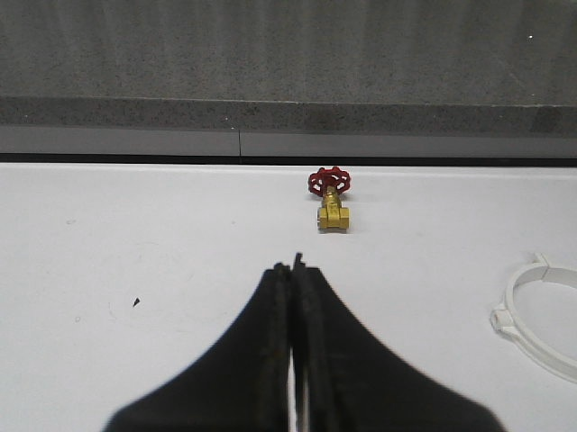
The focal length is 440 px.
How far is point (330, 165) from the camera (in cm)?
61.1
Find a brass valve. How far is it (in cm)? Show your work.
Location: (327, 184)
Opposite edges: (329, 169), (329, 228)
Apparent span = 228 - 169 = 59 px
Physical span: about 7.2 cm
Depth = focal length * physical span / apparent span = 440 * 7.2 / 59 = 53.7 cm
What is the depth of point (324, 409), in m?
0.066
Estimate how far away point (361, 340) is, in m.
0.082
